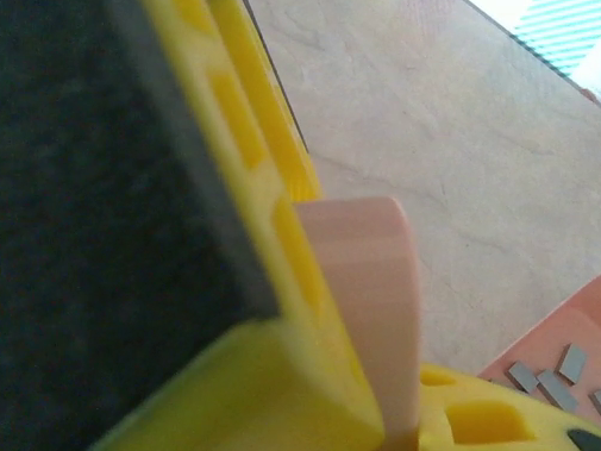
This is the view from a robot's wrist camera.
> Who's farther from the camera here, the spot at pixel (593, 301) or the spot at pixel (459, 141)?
the spot at pixel (459, 141)
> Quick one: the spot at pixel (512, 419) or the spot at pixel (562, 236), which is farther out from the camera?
the spot at pixel (562, 236)
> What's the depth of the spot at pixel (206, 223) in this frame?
roughly 2.6 cm
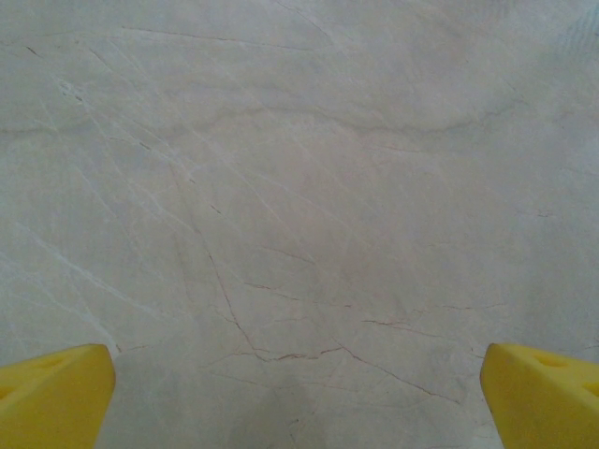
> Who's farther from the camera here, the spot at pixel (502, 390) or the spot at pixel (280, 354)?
the spot at pixel (280, 354)
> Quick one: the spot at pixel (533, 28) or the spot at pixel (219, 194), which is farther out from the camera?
the spot at pixel (533, 28)
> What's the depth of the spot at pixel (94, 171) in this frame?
roughly 13.9 cm
